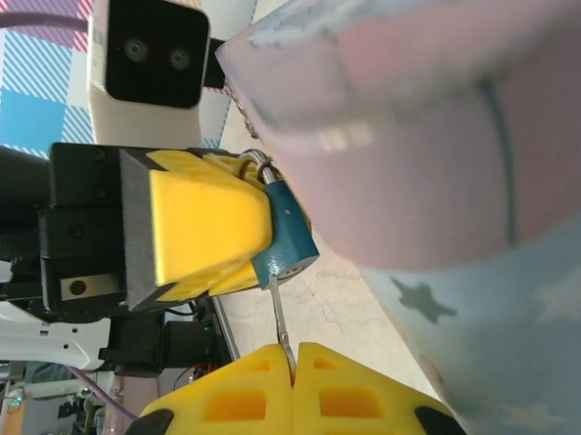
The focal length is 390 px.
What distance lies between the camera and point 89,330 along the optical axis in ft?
1.399

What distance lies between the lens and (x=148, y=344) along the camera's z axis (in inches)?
18.20

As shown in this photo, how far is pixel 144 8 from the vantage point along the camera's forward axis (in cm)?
14.8

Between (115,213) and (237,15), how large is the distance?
2.016 feet

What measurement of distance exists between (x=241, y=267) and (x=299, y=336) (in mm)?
229

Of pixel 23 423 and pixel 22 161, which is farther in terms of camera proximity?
pixel 23 423

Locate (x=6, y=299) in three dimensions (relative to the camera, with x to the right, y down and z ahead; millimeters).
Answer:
(-193, 56, 256)

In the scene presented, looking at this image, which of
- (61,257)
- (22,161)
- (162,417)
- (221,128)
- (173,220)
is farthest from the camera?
(221,128)

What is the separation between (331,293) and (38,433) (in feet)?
16.863

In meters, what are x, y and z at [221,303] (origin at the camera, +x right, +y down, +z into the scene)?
(-0.098, 0.122, 0.542)

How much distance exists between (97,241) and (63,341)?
1.089ft

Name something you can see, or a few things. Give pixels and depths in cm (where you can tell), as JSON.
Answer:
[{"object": "small teal-blue padlock", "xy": [286, 235], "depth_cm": 10.5}, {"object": "thin dark metal key", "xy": [279, 312]}]

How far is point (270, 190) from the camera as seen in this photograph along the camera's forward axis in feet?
0.356

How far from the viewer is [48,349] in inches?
15.84

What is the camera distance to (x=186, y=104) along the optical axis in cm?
17.3

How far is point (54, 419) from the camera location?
402.9cm

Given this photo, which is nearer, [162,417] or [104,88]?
[162,417]

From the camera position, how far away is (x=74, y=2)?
57.3cm
